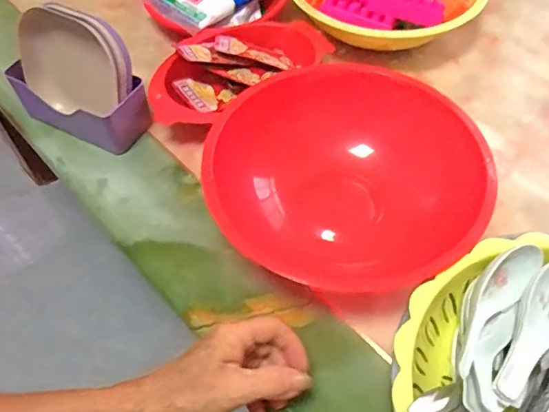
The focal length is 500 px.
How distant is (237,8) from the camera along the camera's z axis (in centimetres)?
64.7

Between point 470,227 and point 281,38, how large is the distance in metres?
0.33

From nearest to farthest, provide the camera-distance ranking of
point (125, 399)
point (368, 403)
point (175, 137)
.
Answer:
1. point (125, 399)
2. point (368, 403)
3. point (175, 137)

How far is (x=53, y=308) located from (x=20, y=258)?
0.13 m

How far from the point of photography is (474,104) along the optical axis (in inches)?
23.20

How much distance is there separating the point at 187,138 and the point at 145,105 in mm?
61

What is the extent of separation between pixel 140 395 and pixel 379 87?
0.34 metres

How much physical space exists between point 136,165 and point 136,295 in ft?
1.87

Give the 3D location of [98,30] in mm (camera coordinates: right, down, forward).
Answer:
(-174, -173, 496)

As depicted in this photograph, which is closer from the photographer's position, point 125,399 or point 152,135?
point 125,399

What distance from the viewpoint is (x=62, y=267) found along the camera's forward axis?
104.1cm

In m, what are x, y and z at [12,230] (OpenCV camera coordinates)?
(-0.563, 0.052, 1.076)

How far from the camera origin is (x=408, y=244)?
428mm

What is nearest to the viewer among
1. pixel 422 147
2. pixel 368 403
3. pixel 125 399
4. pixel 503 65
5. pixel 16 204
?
pixel 125 399

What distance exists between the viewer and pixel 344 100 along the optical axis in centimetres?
49.5

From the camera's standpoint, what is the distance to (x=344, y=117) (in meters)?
0.50

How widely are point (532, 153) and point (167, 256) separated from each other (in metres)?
0.40

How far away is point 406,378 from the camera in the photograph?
1.115 ft

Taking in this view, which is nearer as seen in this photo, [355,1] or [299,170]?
[299,170]

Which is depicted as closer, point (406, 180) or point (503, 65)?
point (406, 180)

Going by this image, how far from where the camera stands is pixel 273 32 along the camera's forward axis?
0.60 m

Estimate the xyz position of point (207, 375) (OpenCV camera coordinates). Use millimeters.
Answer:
(-44, 113, 333)

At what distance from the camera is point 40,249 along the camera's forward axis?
1.06m
